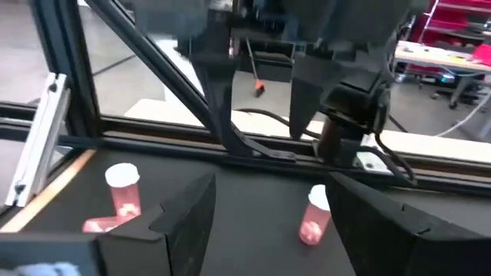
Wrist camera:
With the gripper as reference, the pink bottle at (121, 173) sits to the left.
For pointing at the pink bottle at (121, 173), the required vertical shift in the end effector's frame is down.
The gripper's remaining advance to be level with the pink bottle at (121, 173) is 4.1 inches.
